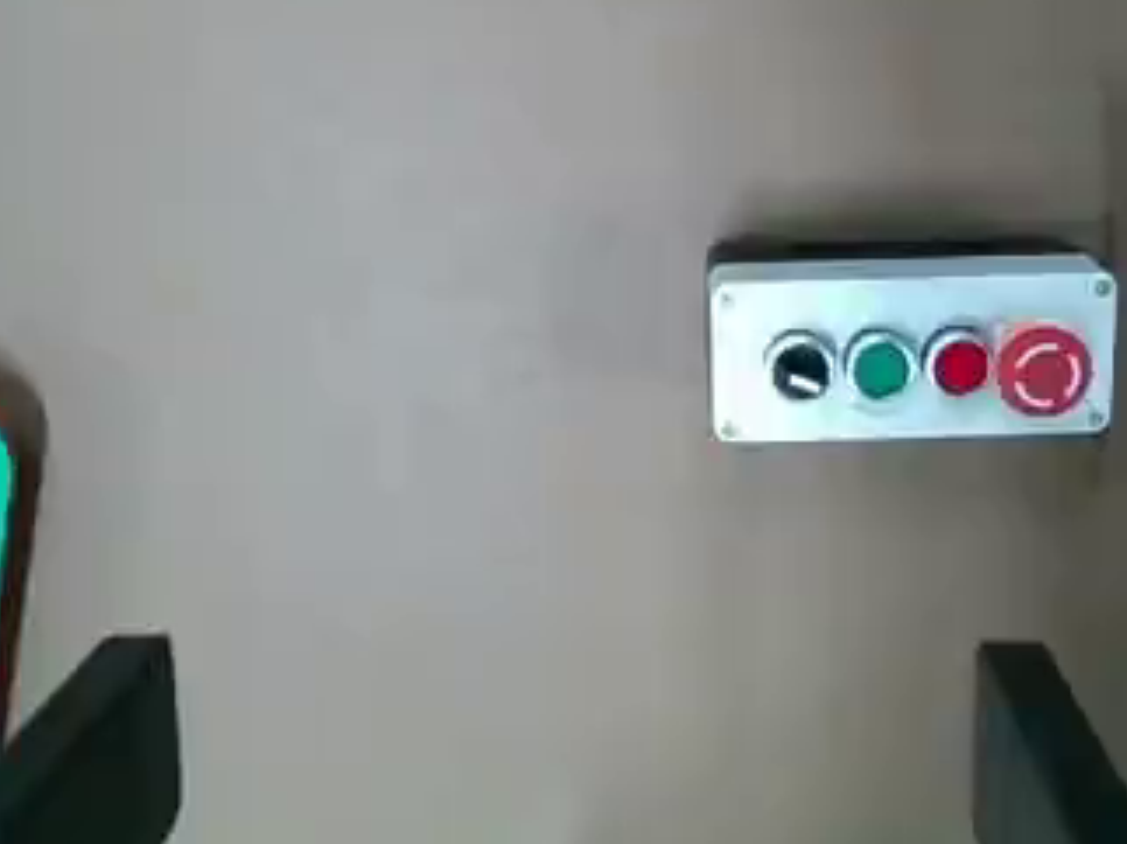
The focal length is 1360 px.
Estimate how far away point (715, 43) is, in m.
0.611
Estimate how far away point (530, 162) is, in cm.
62.4
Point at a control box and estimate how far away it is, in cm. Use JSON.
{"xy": [866, 344], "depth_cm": 56.5}
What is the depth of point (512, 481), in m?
0.658
